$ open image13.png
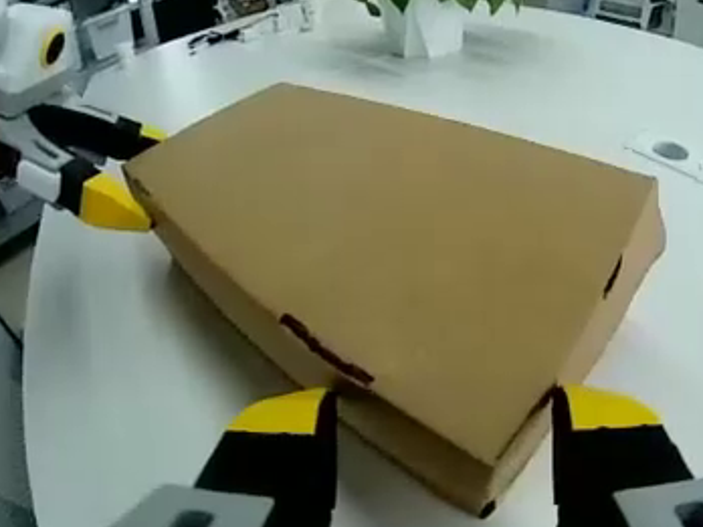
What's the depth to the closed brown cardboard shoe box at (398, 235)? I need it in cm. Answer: about 15.6 cm
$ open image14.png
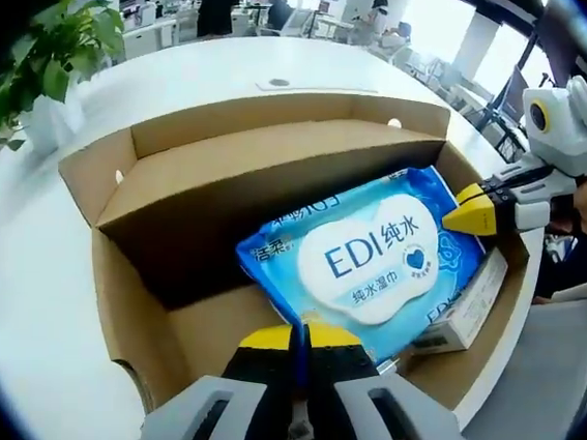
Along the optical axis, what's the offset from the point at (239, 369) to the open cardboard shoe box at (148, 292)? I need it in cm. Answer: about 4.4 cm
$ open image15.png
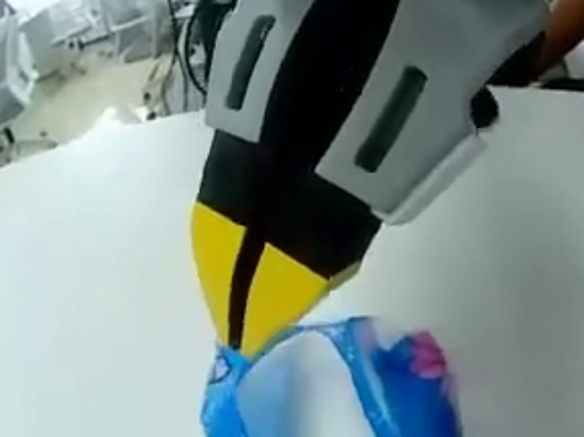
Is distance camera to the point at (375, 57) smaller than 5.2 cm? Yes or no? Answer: no
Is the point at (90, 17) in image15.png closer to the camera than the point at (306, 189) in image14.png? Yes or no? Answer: no
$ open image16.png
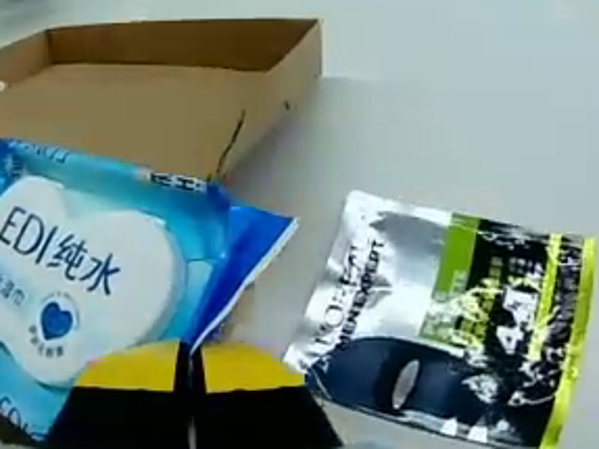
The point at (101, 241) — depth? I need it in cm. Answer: about 14.2 cm
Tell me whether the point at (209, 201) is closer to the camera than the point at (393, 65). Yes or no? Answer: yes
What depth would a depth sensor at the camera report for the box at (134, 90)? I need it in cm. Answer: about 30.0 cm
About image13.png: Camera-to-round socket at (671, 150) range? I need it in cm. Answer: about 32.4 cm
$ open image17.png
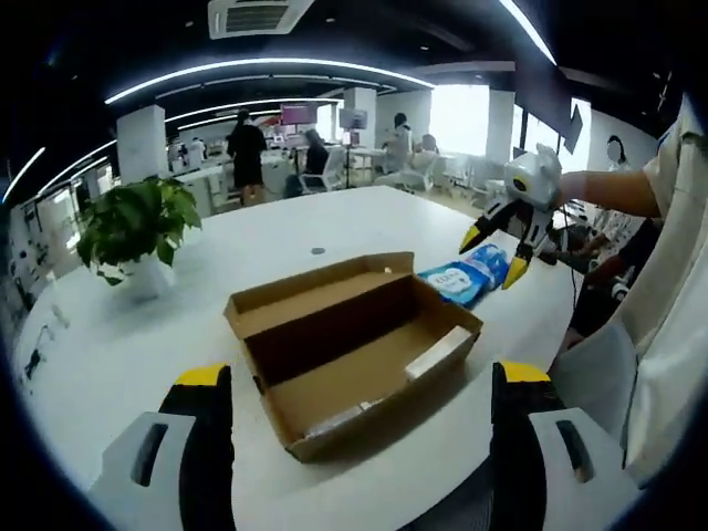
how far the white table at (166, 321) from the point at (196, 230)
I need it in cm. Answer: about 55.1 cm
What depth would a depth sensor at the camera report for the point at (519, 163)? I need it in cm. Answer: about 23.5 cm
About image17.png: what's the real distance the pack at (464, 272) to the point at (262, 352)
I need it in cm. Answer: about 44.9 cm
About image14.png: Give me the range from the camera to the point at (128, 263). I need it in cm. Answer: about 9.4 cm
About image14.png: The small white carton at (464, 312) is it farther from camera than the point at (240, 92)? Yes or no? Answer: no
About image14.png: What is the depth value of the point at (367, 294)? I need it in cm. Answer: about 11.9 cm
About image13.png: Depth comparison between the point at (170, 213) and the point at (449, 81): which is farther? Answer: the point at (449, 81)
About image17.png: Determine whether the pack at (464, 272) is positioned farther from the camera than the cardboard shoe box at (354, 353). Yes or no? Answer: yes
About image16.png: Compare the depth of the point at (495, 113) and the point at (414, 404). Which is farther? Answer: the point at (495, 113)
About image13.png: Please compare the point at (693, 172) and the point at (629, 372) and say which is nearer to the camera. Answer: the point at (629, 372)
